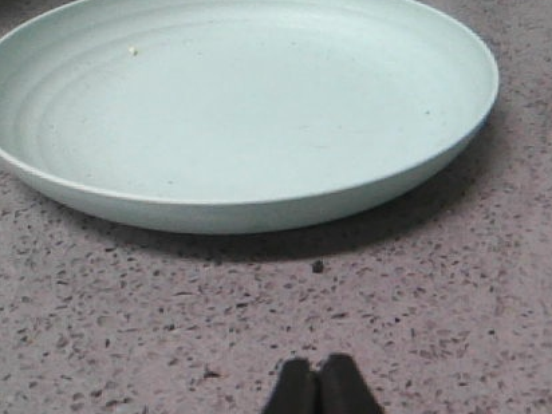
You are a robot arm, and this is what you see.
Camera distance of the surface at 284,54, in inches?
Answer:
13 inches.
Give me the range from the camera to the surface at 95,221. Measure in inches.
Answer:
9 inches.
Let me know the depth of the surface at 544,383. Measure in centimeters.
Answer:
16 centimeters.
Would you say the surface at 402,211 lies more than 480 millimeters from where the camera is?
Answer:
No.
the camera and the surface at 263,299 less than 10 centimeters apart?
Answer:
No.
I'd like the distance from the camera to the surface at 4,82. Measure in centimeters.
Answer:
27 centimeters.
